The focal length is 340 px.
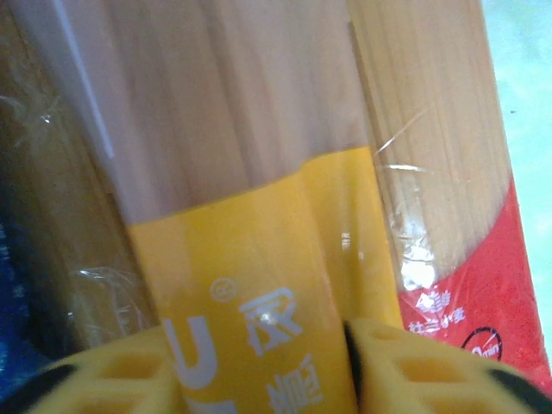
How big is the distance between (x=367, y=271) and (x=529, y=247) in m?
0.09

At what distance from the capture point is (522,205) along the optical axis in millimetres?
132

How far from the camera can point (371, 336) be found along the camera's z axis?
7.2 centimetres

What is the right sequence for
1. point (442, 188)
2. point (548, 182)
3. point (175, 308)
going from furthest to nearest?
point (548, 182) > point (442, 188) > point (175, 308)

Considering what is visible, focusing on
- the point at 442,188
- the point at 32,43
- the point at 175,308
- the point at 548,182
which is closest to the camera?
the point at 175,308

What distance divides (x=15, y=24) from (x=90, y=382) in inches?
3.28

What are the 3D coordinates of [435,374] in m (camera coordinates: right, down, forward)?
(0.030, 0.032, 0.063)

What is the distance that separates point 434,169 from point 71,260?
0.345 ft

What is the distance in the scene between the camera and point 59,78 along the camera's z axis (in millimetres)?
83

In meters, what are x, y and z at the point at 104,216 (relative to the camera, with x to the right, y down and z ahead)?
(-0.045, 0.003, 0.088)

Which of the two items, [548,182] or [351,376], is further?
[548,182]

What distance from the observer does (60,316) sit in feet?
0.29

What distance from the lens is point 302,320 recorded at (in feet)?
0.20

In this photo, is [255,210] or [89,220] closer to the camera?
[255,210]

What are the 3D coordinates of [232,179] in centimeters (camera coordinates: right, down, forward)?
(-0.8, -0.5, 6.1)

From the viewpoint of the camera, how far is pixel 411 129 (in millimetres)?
99

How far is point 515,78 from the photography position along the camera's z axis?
0.12 meters

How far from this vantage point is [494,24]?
0.396 feet

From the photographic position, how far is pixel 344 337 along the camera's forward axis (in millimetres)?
72

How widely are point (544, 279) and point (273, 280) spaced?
136 millimetres

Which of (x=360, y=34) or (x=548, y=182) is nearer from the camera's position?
(x=360, y=34)

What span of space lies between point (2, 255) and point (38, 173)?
2.3cm
